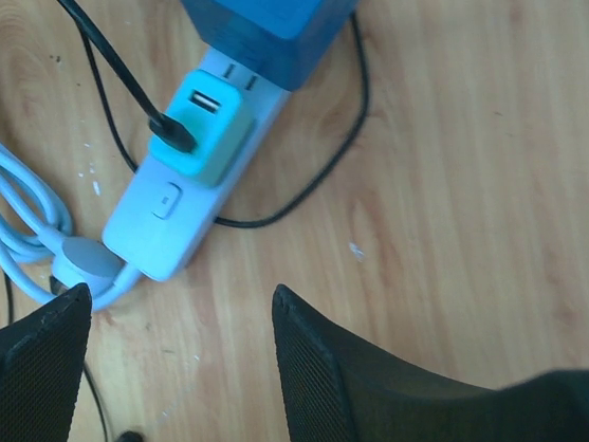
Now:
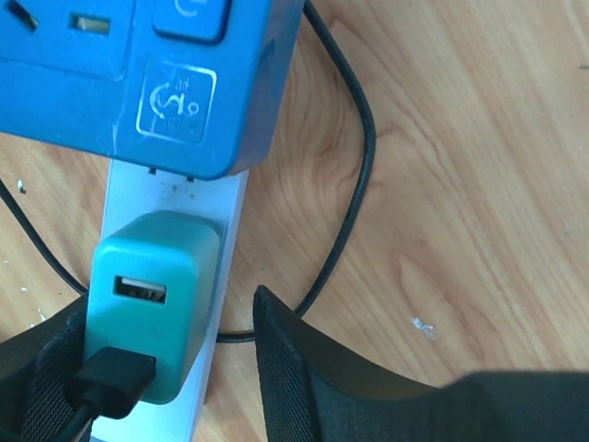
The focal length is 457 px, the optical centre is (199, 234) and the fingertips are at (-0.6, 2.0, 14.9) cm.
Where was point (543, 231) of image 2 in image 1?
[448, 207]
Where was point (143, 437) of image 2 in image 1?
[145, 252]
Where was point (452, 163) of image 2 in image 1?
[407, 147]
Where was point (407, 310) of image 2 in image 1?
[349, 236]
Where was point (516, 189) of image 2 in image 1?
[440, 175]
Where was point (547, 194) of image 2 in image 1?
[457, 184]
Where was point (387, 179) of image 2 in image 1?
[366, 144]
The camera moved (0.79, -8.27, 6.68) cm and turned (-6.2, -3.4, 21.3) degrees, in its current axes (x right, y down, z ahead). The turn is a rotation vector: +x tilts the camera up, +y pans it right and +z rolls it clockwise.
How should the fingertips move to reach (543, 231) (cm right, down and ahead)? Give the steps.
In image 1: (448, 207)
Lens distortion: small
With the camera's turn undone = (448, 207) rotated by (6.2, 3.4, -21.3) degrees = (452, 57)
Shift in y = 57 - 231 = -174 px
Pixels from centre = 57 - 234 = -177 px
Depth = (focal length * move down - pixels from centre * move ahead) / shift = (457 * (-8.27) - (-177) * 6.68) / (-174) = (-3779.39 - (-1182.36)) / (-174) = -2597.03 / (-174) = 14.9 cm
Right of the camera: about 11.4 cm
Down from the camera: about -0.1 cm
Offset = (right, down, depth) - fingertips = (11.4, -0.1, 14.9) - (-0.6, 2.0, 14.9) = (12.0, -2.1, 0.0) cm
If I closed now, would that point be between the fingertips? no
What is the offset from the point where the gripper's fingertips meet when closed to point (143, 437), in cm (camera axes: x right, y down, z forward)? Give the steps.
In image 1: (145, 252)
Lens distortion: small
With the camera's turn undone = (145, 252) rotated by (6.2, 3.4, -21.3) degrees = (173, 217)
Shift in y = 217 - 437 = -220 px
Pixels from centre = 217 - 234 = -17 px
Depth = (focal length * move down - pixels from centre * move ahead) / shift = (457 * (-8.27) - (-17) * 6.68) / (-220) = (-3779.39 - (-113.56)) / (-220) = -3665.83 / (-220) = 16.7 cm
Right of the camera = (x - centre x) * depth / focal length = (143 - 199) * 16.7 / 457 = -2.0 cm
Down from the camera = (y - centre y) * depth / focal length = (437 - 234) * 16.7 / 457 = 7.4 cm
Offset = (right, down, depth) - fingertips = (-2.0, 7.4, 16.7) - (-0.6, 2.0, 14.9) = (-1.4, 5.4, 1.8) cm
If I closed now, would that point be between the fingertips? no
